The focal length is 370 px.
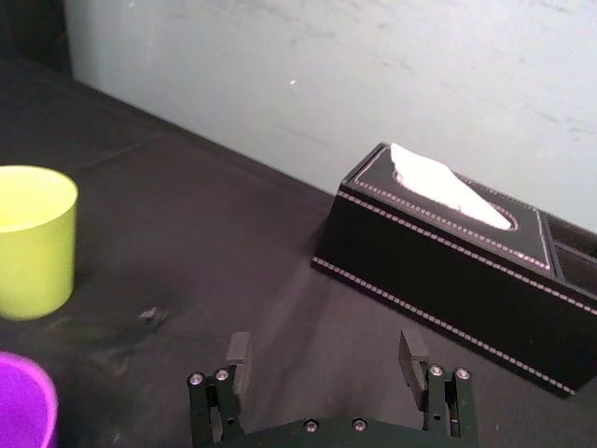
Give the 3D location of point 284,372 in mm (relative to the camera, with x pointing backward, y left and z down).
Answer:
(-254, 12, 99)

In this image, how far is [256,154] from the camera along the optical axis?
0.799m

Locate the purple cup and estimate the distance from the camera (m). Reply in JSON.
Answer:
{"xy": [23, 411], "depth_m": 0.151}

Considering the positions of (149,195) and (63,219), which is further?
(149,195)

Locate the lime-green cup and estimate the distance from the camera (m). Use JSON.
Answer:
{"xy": [33, 241], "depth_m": 0.196}

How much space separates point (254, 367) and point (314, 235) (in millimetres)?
172

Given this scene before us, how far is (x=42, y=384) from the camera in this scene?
0.435 ft

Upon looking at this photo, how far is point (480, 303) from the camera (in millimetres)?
289

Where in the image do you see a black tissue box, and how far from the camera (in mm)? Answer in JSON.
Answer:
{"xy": [448, 243], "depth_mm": 278}

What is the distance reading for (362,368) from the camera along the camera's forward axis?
27.3 cm

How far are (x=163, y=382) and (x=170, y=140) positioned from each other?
0.339m

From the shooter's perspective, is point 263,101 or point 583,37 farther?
point 263,101

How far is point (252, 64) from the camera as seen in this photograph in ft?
2.335

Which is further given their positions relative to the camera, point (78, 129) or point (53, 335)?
point (78, 129)

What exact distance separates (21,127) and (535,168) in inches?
27.98

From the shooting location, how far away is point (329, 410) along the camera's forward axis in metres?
0.240

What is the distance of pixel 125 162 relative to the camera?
0.411m

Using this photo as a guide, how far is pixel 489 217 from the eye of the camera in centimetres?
30.7

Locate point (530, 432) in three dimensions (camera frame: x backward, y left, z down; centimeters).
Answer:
(-26.4, -16.6, 14.7)

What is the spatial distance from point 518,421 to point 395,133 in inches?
19.46
